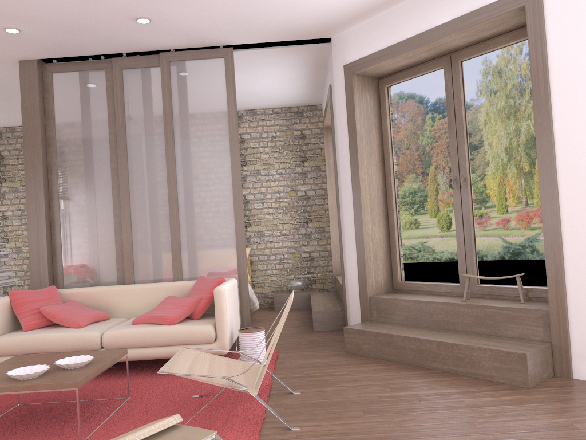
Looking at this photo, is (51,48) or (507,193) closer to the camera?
(507,193)

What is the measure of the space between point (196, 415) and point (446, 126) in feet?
11.0

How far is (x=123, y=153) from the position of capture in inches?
218

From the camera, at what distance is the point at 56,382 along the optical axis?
299 centimetres

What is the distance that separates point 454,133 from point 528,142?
706mm

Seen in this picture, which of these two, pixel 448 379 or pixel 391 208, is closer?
pixel 448 379

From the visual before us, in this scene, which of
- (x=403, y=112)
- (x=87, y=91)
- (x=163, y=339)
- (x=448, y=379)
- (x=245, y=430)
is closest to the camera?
(x=245, y=430)

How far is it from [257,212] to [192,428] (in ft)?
20.3

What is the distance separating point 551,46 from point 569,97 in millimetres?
409

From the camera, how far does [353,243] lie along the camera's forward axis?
531cm

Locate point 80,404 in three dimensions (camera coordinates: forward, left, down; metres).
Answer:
(3.74, 1.56, 1.36)

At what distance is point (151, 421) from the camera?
3311 millimetres

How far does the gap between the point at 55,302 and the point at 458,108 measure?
4307mm

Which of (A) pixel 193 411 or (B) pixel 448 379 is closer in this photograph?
(A) pixel 193 411

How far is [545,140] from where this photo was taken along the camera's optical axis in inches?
146

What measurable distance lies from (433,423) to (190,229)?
3314 millimetres

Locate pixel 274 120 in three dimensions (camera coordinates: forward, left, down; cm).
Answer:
(831, 30, -164)

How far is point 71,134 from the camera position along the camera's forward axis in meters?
5.61

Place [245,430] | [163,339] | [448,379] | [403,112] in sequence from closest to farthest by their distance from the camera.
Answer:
[245,430]
[448,379]
[163,339]
[403,112]

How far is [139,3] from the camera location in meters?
4.38

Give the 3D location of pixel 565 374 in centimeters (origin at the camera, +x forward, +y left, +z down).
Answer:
(366, -197, 112)

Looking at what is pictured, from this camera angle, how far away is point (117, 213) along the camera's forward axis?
5.56 meters

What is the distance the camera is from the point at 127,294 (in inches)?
205
